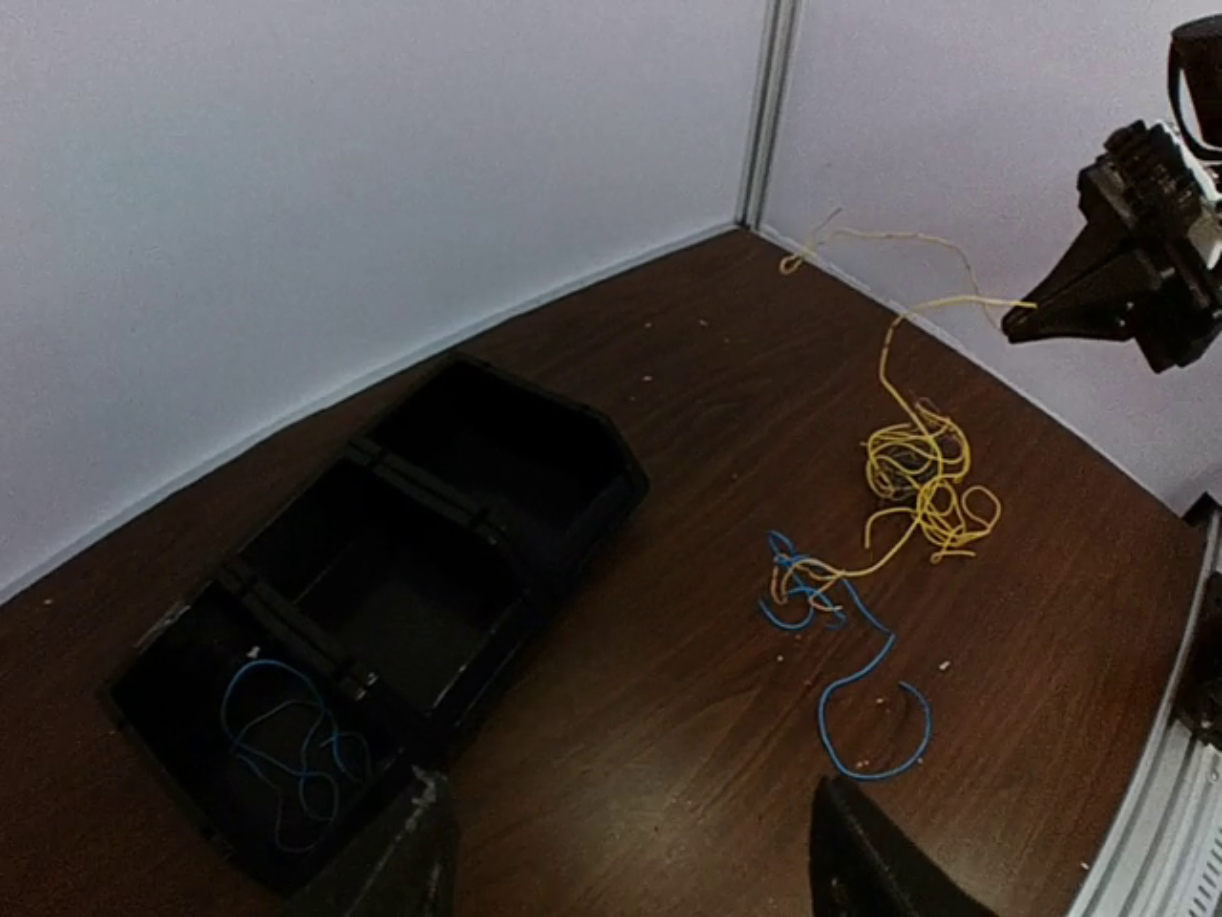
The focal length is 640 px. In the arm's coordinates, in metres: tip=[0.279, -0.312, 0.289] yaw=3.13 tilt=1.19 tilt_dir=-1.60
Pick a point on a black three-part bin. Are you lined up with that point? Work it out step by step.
Black three-part bin: at (333, 667)
Going straight down, the gripper lands: below the image
Error right in the image: about -0.148 m
Error up in the image: about 0.113 m
Image right, in the arm's axes = (cos(yaw), sin(yaw)) = (cos(3.13), sin(3.13)) = (-1.000, 0.012)
Image up, in the arm's axes = (-sin(yaw), cos(yaw)) = (-0.012, -1.000)
Move = error right * image right + error up * image up = -0.148 * (-1.000, 0.012) + 0.113 * (-0.012, -1.000) = (0.147, -0.115) m
New position = tip + move = (0.279, -0.312) + (0.147, -0.115) = (0.426, -0.427) m
Length of the move = sqrt(0.147^2 + (-0.115)^2) = 0.187 m
Lined up (within 0.02 m)? 0.187 >= 0.02, so no
